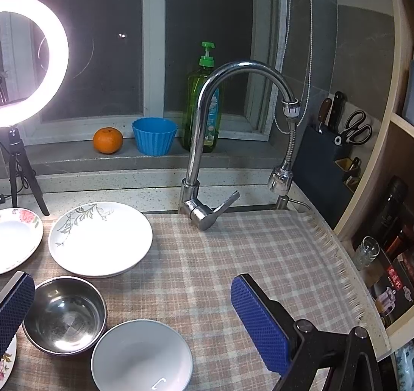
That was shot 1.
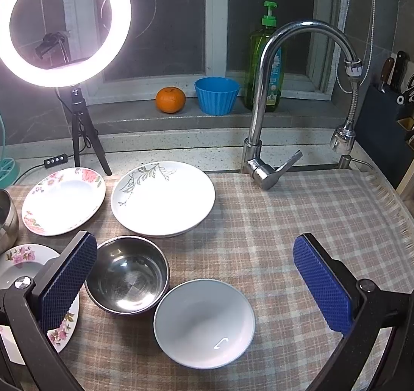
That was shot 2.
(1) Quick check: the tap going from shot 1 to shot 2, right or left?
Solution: Right.
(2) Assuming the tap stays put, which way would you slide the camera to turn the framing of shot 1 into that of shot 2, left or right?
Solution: Left.
